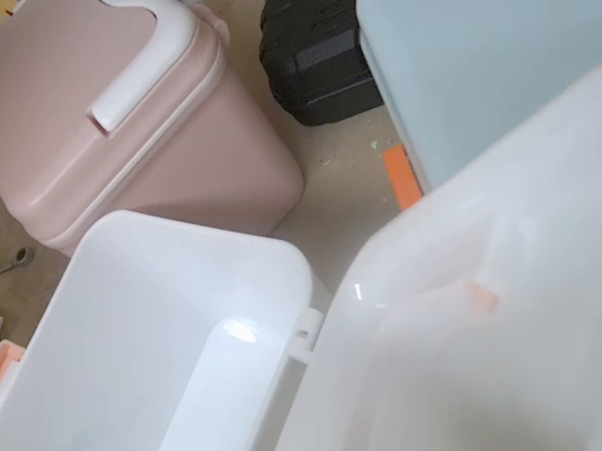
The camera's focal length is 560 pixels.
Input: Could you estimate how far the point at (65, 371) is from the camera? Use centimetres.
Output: About 31.0 centimetres.
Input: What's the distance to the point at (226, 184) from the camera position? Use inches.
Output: The depth is 14.9 inches.
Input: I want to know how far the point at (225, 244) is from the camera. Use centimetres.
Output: Looks like 28.8 centimetres.
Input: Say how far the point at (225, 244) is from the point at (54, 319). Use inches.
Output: Close to 4.3 inches.
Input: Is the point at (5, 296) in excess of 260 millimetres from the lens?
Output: yes
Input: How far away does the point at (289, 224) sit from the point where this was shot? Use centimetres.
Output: Its depth is about 42.9 centimetres.
